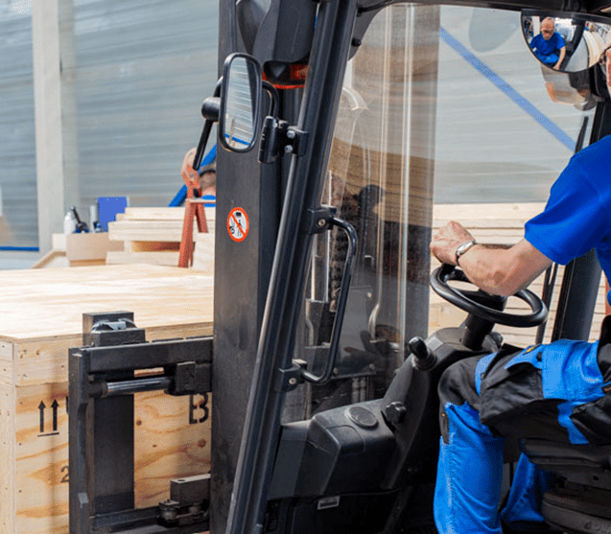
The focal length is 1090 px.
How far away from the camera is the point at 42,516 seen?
9.38ft

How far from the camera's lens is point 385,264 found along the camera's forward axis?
107 inches

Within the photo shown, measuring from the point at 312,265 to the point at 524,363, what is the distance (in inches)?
21.0

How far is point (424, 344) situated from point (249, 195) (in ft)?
2.01

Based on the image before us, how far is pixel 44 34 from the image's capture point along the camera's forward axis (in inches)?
468

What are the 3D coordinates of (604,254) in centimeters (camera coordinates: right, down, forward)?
(59, -2, 218)

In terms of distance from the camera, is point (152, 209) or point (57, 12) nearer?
point (152, 209)

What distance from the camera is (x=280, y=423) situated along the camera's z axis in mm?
2479

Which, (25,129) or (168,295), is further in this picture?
(25,129)

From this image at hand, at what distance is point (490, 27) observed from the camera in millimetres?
2710

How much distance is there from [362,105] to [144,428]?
113cm

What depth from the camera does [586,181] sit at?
6.81 ft

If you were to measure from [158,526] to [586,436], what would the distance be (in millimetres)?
1386

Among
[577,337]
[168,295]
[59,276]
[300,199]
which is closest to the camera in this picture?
[300,199]

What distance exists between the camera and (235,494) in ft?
8.21

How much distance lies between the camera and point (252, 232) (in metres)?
2.76

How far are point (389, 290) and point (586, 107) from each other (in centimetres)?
73

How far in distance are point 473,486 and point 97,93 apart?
32.3 ft

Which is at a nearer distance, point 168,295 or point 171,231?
point 168,295

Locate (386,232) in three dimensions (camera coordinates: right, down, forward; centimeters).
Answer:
(20, -8, 268)

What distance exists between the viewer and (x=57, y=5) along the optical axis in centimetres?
1195

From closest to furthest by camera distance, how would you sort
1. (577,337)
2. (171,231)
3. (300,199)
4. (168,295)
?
(300,199) → (577,337) → (168,295) → (171,231)

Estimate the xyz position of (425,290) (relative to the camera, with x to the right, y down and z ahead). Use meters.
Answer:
(0.29, 0.06, 2.70)
